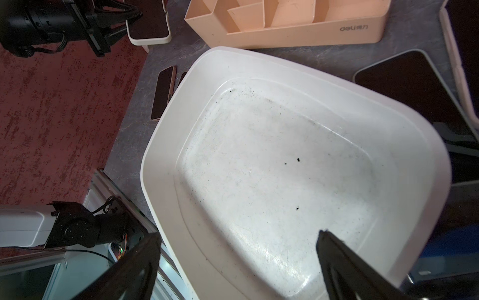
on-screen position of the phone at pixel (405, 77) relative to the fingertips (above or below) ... Above.
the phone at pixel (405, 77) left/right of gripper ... Right.
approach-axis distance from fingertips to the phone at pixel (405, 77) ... 15 centimetres.
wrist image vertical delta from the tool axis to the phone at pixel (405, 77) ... Up 7 centimetres.
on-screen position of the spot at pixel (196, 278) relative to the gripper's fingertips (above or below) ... Below.
